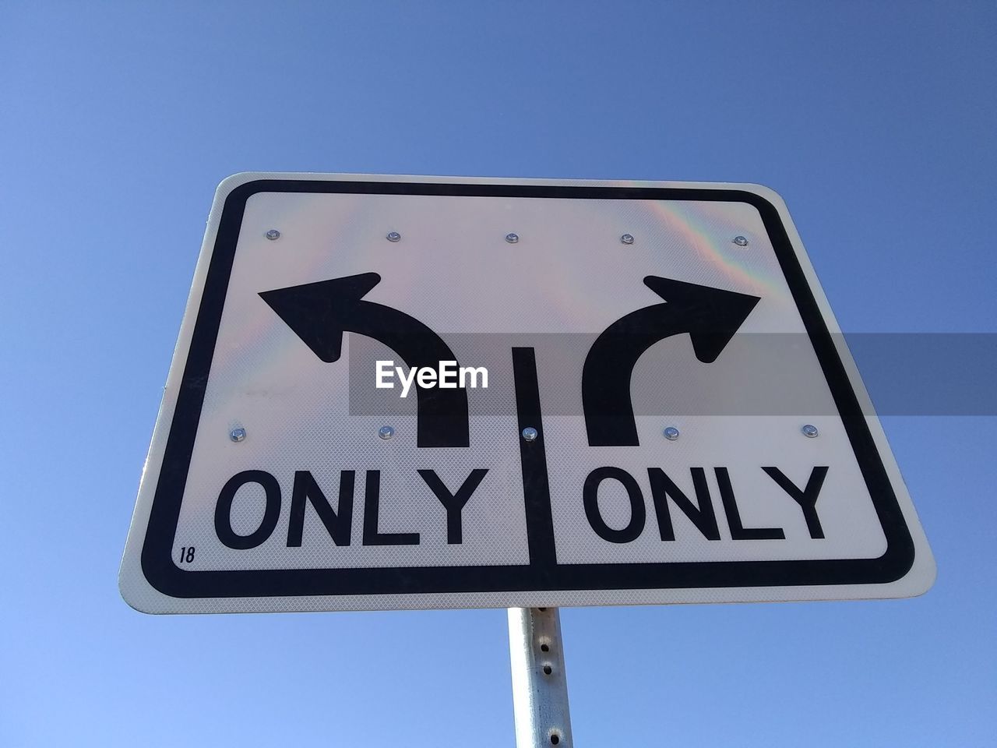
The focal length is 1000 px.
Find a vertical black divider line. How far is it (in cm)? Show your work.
Location: (534, 467)
Endpoints: (523, 348), (548, 587)
Apparent size = sqrt((548 - 523)^2 + (587 - 348)^2) = 240 px
Physical size: about 27.5 cm
Distance = focal length * physical size / apparent size = 1000 * 27.5 / 240 = 114.6 cm
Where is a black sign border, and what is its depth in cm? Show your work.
Location: (530, 454)
Endpoints: (171, 430), (883, 466)
Apparent size = sqrt((883 - 171)^2 + (466 - 430)^2) = 713 px
Physical size: about 77.9 cm
Distance = focal length * physical size / apparent size = 1000 * 77.9 / 713 = 109.3 cm
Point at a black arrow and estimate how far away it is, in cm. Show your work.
Location: (385, 326)
Endpoints: (291, 287), (469, 436)
Apparent size = sqrt((469 - 291)^2 + (436 - 287)^2) = 232 px
Physical size: about 29.9 cm
Distance = focal length * physical size / apparent size = 1000 * 29.9 / 232 = 128.9 cm
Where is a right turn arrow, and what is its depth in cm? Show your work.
Location: (639, 337)
Endpoints: (586, 413), (721, 289)
Apparent size = sqrt((721 - 586)^2 + (413 - 289)^2) = 183 px
Physical size: about 24.1 cm
Distance = focal length * physical size / apparent size = 1000 * 24.1 / 183 = 131.7 cm
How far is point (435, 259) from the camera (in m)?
1.40
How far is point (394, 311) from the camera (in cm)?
132.0
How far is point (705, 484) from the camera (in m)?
1.16
